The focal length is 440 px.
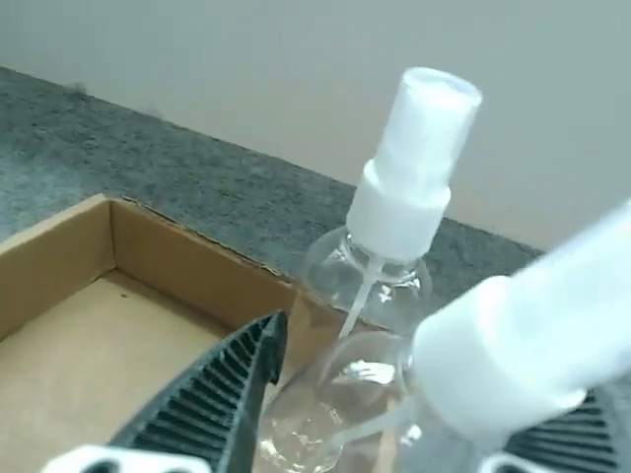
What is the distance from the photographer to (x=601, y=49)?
0.904ft

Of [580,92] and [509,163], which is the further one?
[509,163]

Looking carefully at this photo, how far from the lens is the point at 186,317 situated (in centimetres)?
20.4

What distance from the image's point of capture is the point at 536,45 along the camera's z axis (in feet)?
0.92

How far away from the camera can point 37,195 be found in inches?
9.65

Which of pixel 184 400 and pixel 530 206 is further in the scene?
pixel 530 206

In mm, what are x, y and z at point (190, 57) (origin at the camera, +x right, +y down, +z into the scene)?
(-99, -130, 323)

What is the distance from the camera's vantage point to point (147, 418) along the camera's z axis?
0.08 meters

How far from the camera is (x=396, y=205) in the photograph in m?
0.10

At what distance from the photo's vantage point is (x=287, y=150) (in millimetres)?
348

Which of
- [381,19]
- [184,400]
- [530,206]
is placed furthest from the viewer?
[530,206]

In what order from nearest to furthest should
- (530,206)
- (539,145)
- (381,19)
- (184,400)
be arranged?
1. (184,400)
2. (381,19)
3. (539,145)
4. (530,206)

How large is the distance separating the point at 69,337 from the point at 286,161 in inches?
8.32

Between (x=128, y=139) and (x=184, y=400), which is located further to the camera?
(x=128, y=139)

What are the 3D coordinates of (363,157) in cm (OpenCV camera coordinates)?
(2.8, -6.1, 34.0)

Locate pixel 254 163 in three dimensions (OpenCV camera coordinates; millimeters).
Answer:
(-55, -56, 336)

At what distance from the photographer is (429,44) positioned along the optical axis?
0.29 metres

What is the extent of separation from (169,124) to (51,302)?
19.8 cm

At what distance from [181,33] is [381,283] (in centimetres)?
27.7

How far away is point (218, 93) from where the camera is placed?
33.3cm

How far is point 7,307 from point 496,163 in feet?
0.99

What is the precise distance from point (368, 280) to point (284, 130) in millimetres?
244

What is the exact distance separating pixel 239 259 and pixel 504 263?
0.21 metres
